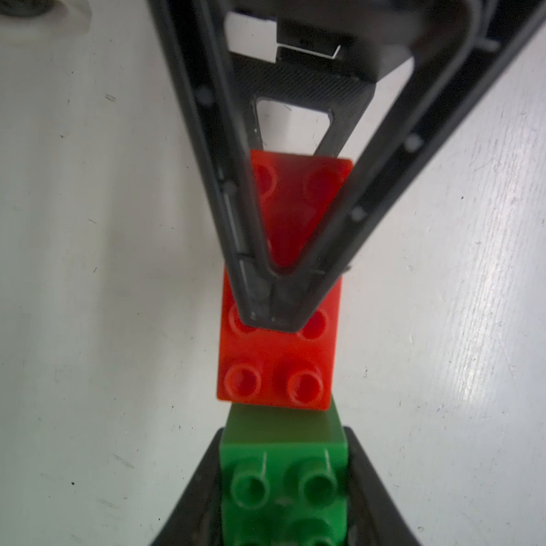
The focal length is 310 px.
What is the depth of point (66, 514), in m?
0.245
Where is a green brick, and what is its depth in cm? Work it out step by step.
Location: (284, 453)
Opposite edges: (222, 473), (346, 473)
Apparent size = 346 - 222 = 124 px
Real size ≈ 3.0 cm
Depth = focal length * real size / apparent size = 310 * 3.0 / 124 = 7.5 cm
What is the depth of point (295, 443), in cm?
7.3
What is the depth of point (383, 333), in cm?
21.7
